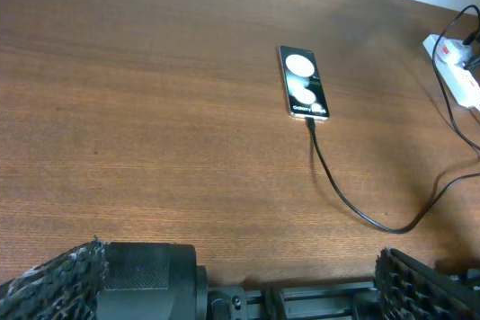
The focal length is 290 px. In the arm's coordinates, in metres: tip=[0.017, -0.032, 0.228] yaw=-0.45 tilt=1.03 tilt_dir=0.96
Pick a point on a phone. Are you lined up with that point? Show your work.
Phone: at (306, 96)
Where the gripper would land if it went straight down: (182, 313)
Gap right in the picture ~ 0.167 m
Gap up in the picture ~ 0.333 m
Picture right, in the arm's axes = (cos(yaw), sin(yaw)) = (cos(-0.45), sin(-0.45)) = (0.900, -0.435)
Picture up, in the arm's axes = (-sin(yaw), cos(yaw)) = (0.435, 0.900)
Move = gap right * picture right + gap up * picture up = 0.167 * (0.900, -0.435) + 0.333 * (0.435, 0.900) = (0.295, 0.227) m
Goal = tip + move = (0.017, -0.032) + (0.295, 0.227) = (0.312, 0.195) m
Length of the move = sqrt(0.295**2 + 0.227**2) = 0.372 m
Lined up (within 0.02 m)? 0.372 >= 0.02, so no
